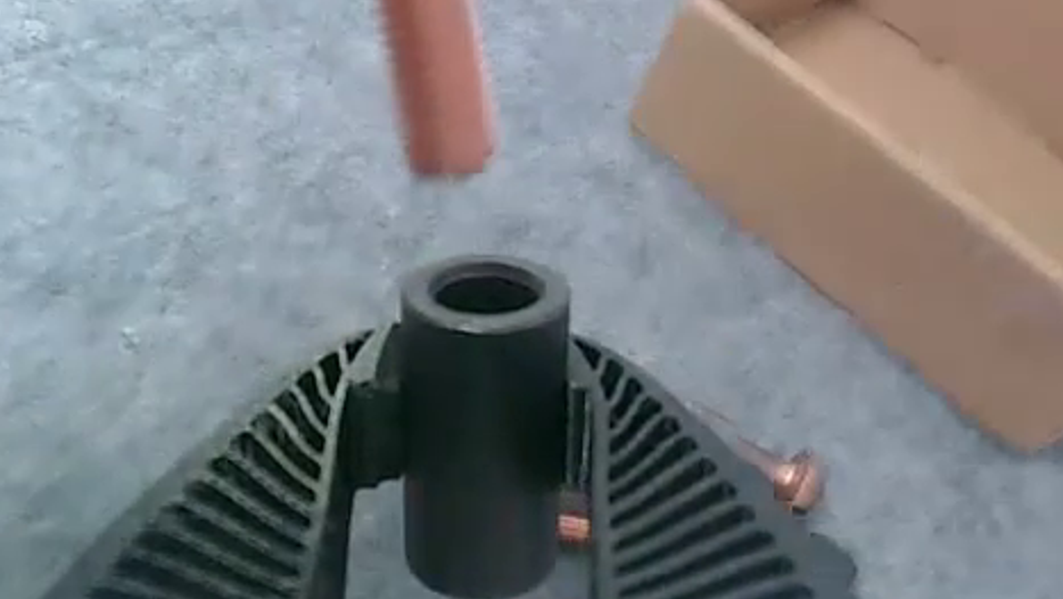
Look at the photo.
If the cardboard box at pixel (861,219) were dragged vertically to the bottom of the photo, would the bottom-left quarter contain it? no
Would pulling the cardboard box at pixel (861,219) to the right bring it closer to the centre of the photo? no
